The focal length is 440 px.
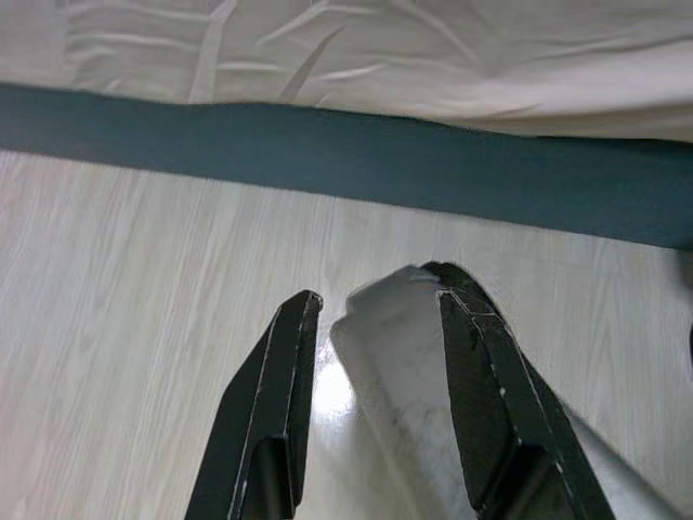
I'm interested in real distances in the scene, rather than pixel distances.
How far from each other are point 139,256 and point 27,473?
0.27 metres

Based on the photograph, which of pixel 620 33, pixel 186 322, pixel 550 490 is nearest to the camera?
pixel 550 490

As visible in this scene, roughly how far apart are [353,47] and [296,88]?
60 mm

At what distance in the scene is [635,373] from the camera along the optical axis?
507mm

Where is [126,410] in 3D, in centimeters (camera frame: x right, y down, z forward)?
(-25.7, 17.1, 50.4)

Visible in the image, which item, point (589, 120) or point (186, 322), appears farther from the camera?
point (186, 322)

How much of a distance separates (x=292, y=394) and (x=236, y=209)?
527 millimetres

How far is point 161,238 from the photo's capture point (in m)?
0.57

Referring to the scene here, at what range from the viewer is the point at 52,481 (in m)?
0.48

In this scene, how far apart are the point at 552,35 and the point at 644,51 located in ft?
0.17

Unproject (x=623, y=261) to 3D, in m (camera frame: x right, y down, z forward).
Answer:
(0.333, 0.003, 0.545)

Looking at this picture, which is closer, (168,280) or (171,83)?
(171,83)

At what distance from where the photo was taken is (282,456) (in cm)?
6.8

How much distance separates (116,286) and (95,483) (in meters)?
0.22

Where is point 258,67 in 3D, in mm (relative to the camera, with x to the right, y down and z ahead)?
(-66, -135, 313)

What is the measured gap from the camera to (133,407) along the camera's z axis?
1.654 feet

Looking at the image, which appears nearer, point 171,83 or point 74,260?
point 171,83

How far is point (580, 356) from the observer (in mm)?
513

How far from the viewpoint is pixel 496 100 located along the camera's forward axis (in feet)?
0.98

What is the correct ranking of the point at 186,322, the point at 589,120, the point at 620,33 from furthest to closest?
the point at 186,322
the point at 589,120
the point at 620,33

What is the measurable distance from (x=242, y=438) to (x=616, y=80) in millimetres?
301

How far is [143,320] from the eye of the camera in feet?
1.75

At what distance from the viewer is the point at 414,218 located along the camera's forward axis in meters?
0.56
